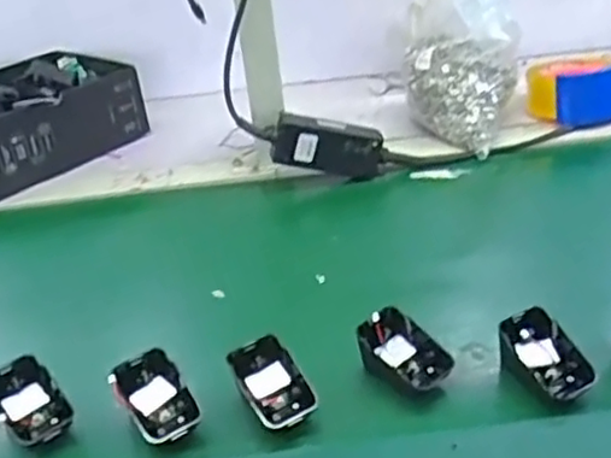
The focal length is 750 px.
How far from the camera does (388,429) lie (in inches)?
20.29

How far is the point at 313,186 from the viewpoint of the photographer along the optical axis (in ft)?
2.839

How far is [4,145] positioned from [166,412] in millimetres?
446

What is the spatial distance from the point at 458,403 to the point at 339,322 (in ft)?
0.404

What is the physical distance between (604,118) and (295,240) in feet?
1.269

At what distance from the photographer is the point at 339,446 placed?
1.661ft

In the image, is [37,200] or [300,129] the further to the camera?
[37,200]

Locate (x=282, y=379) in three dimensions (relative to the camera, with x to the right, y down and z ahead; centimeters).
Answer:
(-1.7, 10.9, 54.6)

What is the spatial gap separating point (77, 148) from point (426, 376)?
21.79 inches

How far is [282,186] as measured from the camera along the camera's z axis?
2.861ft

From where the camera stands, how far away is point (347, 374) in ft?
1.861

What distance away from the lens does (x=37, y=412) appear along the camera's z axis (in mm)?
543

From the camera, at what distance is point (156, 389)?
547 millimetres

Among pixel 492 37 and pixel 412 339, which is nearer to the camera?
pixel 412 339

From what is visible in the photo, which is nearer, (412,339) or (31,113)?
(412,339)

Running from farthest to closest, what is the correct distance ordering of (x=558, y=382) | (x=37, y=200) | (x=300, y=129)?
(x=37, y=200) > (x=300, y=129) > (x=558, y=382)

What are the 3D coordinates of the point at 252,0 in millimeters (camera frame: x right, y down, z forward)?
(-53, -230, 758)

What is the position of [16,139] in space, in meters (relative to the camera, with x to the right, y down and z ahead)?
(-0.323, -0.100, 0.847)

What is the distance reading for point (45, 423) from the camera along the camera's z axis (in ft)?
1.777

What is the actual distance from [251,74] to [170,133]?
21.8 cm

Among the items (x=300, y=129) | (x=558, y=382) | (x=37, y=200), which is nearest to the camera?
(x=558, y=382)

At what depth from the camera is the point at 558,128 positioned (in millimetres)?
866

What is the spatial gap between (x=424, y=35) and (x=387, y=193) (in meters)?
0.235
